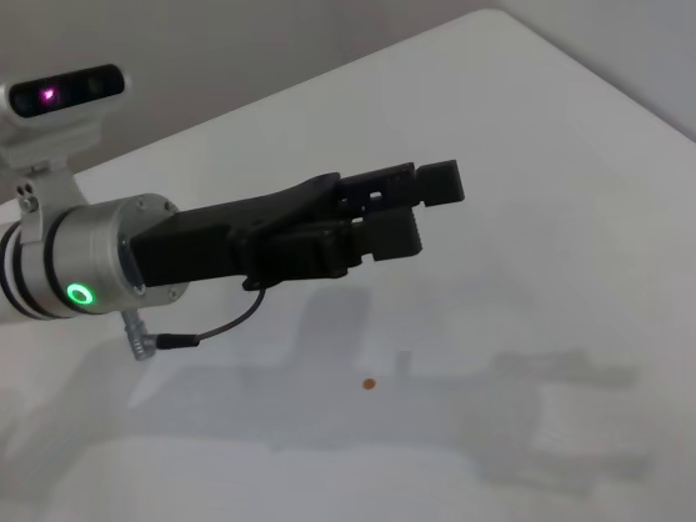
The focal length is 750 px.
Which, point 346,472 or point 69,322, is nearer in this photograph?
point 346,472

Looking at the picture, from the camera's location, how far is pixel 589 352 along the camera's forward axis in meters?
0.461

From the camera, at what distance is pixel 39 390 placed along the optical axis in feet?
1.846

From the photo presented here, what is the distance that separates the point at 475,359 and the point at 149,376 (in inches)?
9.15

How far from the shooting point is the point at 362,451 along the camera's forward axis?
452mm

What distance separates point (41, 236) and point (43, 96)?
0.064 meters

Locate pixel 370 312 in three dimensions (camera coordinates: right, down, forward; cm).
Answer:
(1.6, 3.7, 53.2)

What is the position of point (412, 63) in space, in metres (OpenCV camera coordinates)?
(0.066, -0.201, 0.767)

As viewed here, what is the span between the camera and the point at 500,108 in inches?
26.40

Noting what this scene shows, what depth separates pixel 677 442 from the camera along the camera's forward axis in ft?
1.335

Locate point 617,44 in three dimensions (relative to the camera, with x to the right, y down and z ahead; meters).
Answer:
(0.212, -0.170, 0.601)

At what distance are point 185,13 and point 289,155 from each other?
1.283 ft

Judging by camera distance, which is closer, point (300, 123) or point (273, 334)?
point (273, 334)

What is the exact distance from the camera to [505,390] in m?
0.457

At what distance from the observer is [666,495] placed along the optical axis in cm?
38.8

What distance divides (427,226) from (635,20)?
0.214 meters

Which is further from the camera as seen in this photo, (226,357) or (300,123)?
(300,123)

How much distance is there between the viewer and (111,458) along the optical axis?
49.7cm

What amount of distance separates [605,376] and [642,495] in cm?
7.6

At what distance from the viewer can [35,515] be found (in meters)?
0.481

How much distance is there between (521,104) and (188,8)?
1.695 ft
